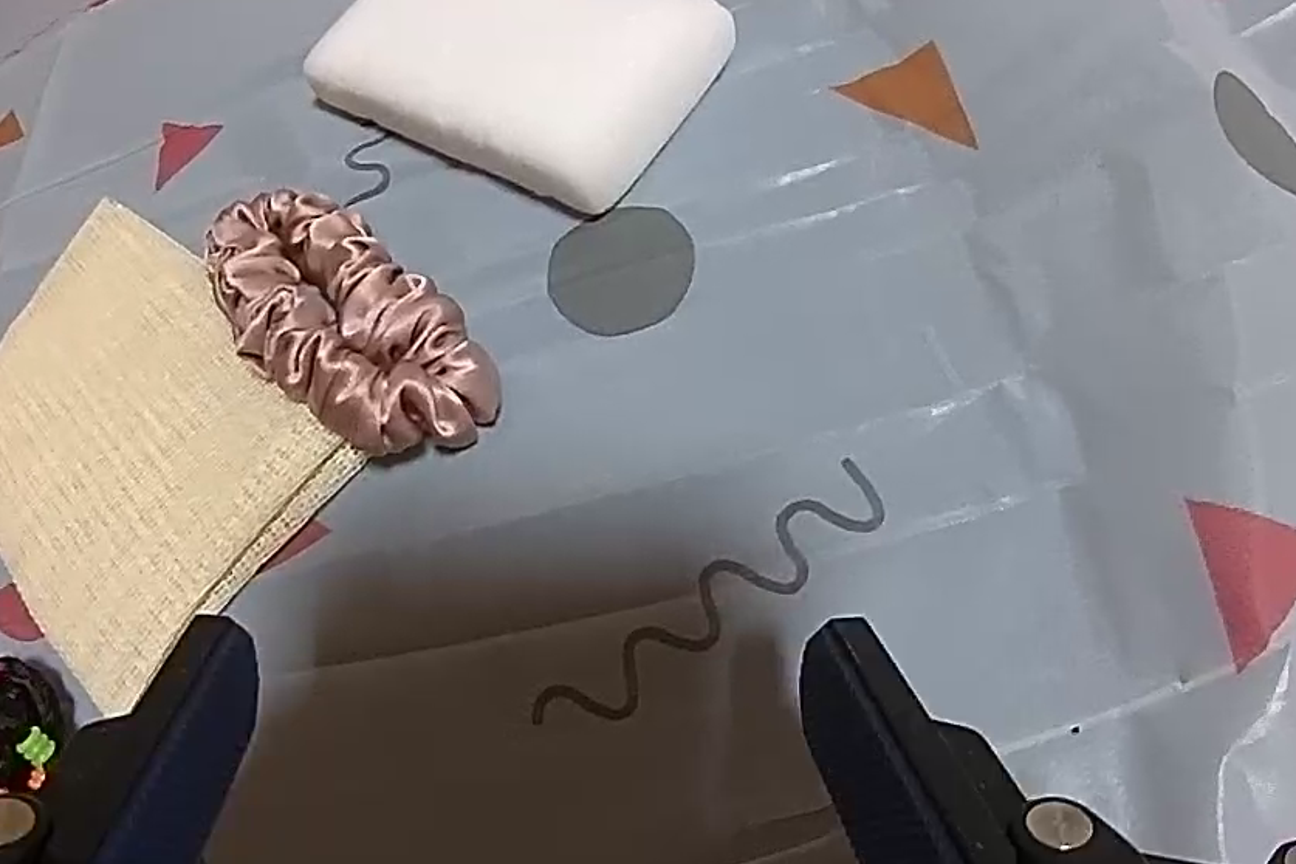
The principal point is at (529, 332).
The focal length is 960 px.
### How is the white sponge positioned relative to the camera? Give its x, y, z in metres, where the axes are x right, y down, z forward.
0.004, -0.066, 0.200

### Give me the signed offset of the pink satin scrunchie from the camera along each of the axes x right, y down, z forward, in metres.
-0.043, -0.016, 0.189

